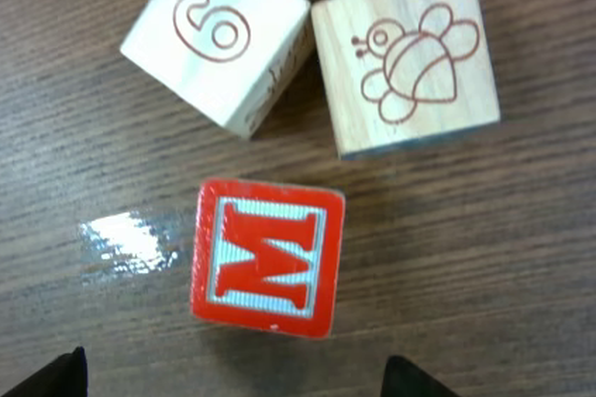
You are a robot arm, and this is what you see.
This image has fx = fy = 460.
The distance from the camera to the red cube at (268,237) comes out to 93 mm.
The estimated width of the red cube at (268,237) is 29 mm.
